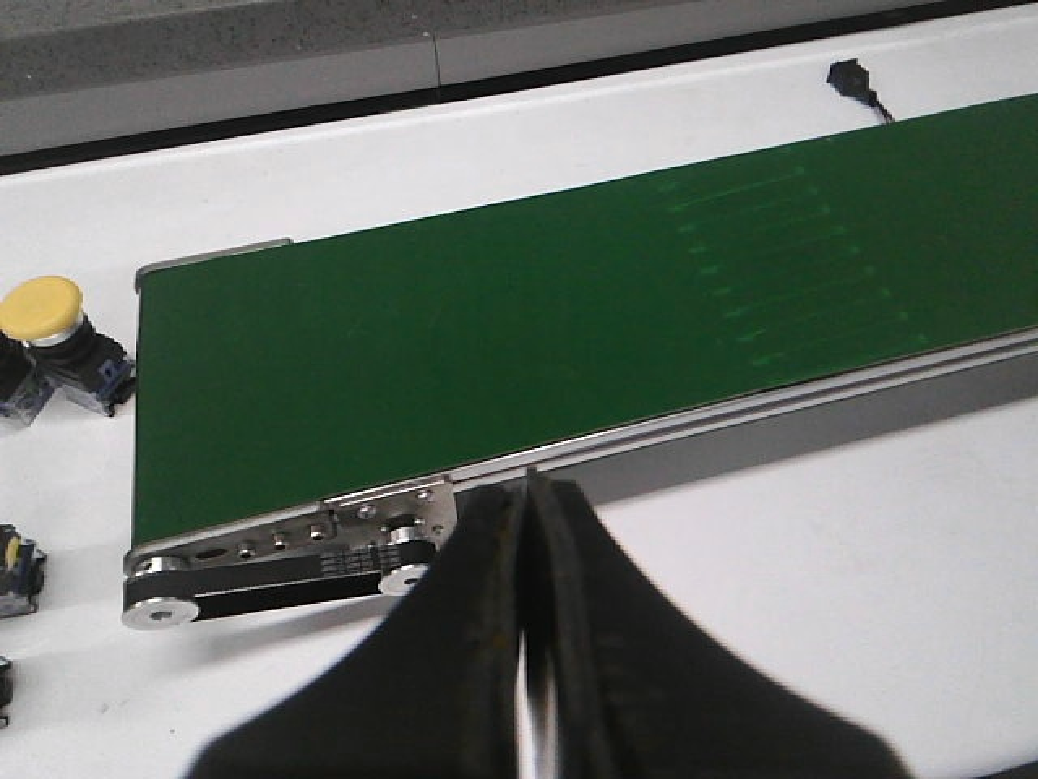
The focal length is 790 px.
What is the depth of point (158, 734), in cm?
34.0
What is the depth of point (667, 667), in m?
0.071
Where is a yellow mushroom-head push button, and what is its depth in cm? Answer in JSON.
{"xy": [41, 312], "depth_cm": 38.0}
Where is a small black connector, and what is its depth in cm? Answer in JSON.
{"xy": [849, 77], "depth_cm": 56.7}
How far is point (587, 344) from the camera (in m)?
0.366
